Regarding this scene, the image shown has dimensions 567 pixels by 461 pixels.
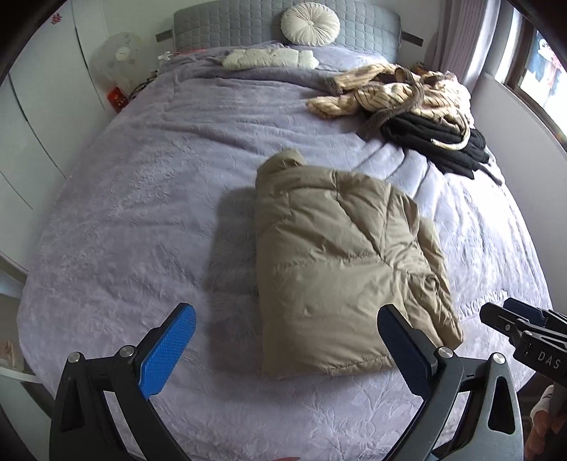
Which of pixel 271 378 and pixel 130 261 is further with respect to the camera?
pixel 130 261

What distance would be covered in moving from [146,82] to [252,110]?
1360 mm

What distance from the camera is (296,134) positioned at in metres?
0.565

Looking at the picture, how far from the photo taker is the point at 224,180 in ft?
1.550

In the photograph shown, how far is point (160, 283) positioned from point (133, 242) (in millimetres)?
134

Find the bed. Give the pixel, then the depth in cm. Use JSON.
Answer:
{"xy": [141, 177], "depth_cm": 49.6}

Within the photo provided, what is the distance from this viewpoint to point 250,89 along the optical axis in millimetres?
742

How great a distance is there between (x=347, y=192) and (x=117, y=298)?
0.477m

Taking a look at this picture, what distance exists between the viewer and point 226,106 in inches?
26.14

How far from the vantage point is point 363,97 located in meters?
0.516

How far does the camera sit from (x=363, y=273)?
0.263 m

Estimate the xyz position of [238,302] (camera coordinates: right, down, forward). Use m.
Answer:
(-0.075, 0.096, 0.344)

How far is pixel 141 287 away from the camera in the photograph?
0.349 m

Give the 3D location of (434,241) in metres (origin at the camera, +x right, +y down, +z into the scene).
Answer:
(0.259, -0.003, 0.313)

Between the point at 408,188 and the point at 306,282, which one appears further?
the point at 408,188

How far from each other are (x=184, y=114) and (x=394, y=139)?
733 millimetres

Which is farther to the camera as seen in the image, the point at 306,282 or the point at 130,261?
the point at 130,261

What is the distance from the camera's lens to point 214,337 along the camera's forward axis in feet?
1.032
